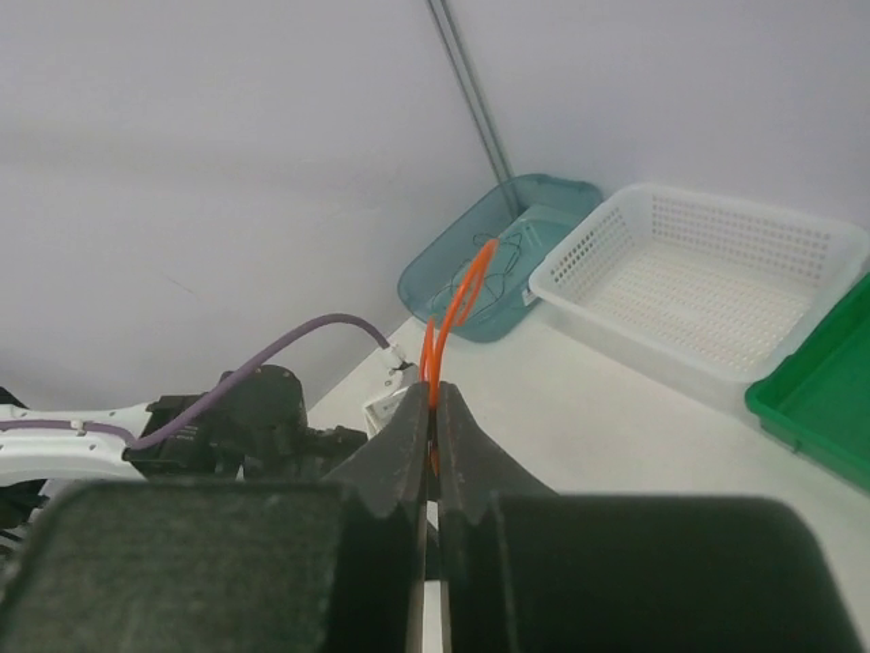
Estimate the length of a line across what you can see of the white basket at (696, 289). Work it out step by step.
Actual size ≈ 27.4 cm
Edge pixels: (647, 373), (732, 199)
Size in the image = sqrt((732 - 647)^2 + (373 - 199)^2) = 194 px
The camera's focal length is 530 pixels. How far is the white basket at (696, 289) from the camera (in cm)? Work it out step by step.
Depth = focal length * actual size / size in the image = 530 * 27.4 / 194 = 74.9 cm
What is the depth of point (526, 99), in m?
0.897
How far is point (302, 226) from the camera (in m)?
0.884
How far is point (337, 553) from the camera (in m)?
0.031
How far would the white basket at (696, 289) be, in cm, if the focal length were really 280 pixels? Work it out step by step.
Depth = focal length * actual size / size in the image = 280 * 27.4 / 194 = 39.5 cm
